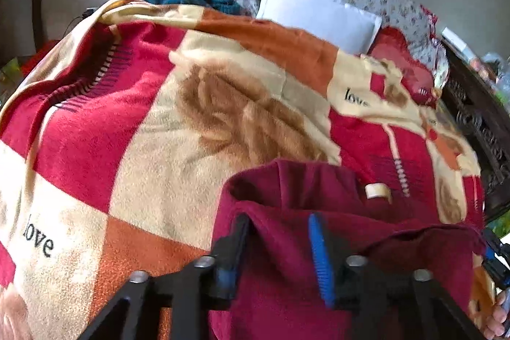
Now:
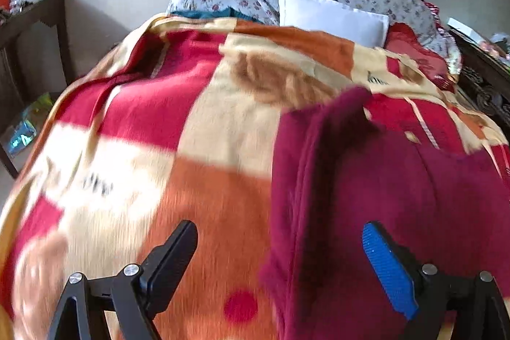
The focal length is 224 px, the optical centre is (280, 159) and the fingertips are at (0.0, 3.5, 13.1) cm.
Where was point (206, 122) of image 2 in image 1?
[140, 173]
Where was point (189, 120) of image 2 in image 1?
[122, 168]
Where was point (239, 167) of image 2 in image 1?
[175, 237]
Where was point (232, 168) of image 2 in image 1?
[168, 237]
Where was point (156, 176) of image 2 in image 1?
[92, 237]
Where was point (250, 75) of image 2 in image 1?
[200, 100]
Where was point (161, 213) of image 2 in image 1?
[100, 282]
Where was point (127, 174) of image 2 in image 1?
[64, 228]
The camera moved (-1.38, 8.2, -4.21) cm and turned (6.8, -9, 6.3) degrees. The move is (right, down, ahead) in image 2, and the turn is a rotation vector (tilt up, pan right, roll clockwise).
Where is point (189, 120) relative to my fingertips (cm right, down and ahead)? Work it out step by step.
Same point in image 1: (122, 168)
Lens distortion: too large to triangulate
Depth ≈ 21.2 cm
Right of the camera ≈ -9.2 cm
Down from the camera ≈ -4.0 cm
From the fingertips = (right, down, depth) - fingertips = (-9.2, -4.0, 21.2) - (0.0, 3.5, 13.1) = (-9.2, -7.5, 8.1) cm
Between the fingers? no
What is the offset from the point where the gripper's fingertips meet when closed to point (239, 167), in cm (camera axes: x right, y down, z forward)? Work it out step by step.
Same point in image 1: (175, 237)
Lens distortion: too large to triangulate
Depth ≈ 20.4 cm
Right of the camera = (x - centre x) * depth / focal length = (239 - 280) * 20.4 / 224 = -3.7 cm
Down from the camera = (y - centre y) * depth / focal length = (167 - 159) * 20.4 / 224 = 0.7 cm
From the fingertips = (right, down, depth) - fingertips = (-3.7, 0.7, 20.4) - (0.0, 3.5, 13.1) = (-3.7, -2.8, 7.3) cm
Between the fingers? no
